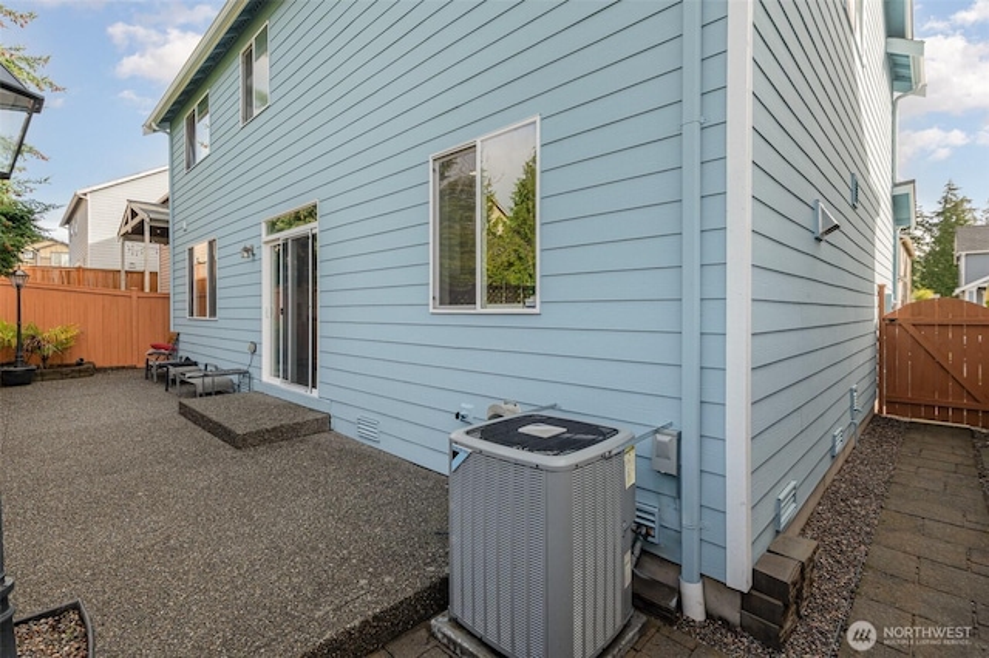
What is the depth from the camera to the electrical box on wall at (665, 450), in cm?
222.7
